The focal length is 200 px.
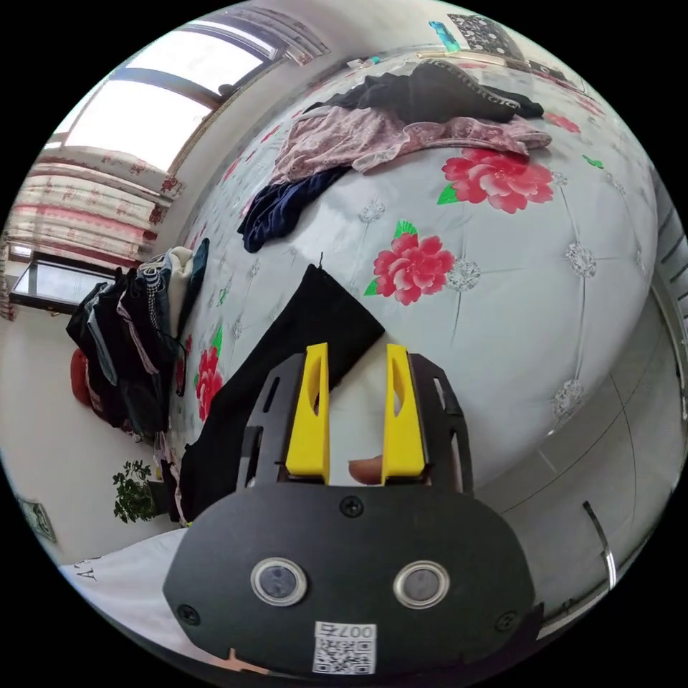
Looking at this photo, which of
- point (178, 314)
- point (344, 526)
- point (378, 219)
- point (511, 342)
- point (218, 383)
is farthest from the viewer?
point (178, 314)

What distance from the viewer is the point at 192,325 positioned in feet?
1.948

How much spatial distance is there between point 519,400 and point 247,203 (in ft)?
2.508

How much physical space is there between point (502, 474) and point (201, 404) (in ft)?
2.069

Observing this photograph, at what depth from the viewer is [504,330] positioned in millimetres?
138

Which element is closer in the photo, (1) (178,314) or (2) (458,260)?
(2) (458,260)

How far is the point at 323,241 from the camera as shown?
0.883ft

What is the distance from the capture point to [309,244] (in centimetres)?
28.5

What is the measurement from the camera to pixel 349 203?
0.830 ft

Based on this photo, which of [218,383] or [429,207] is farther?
[218,383]

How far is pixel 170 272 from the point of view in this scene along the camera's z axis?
0.534m

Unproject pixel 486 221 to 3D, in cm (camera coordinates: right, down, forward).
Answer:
(14.8, -13.2, 15.1)

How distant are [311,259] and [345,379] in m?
0.182

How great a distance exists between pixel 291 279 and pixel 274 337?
0.308 ft

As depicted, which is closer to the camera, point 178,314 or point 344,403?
point 344,403

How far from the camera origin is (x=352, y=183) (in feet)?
0.840

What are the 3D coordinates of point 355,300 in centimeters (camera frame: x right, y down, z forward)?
(1.2, -5.4, 21.9)

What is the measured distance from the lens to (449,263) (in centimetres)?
17.1

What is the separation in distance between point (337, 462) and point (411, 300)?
0.194 m

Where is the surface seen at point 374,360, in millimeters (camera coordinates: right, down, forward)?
(31, 11, 202)

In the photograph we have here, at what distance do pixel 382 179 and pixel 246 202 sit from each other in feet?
1.680

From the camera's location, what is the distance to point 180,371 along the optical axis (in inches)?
25.26

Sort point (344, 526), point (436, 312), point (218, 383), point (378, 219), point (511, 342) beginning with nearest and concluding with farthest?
1. point (344, 526)
2. point (511, 342)
3. point (436, 312)
4. point (378, 219)
5. point (218, 383)
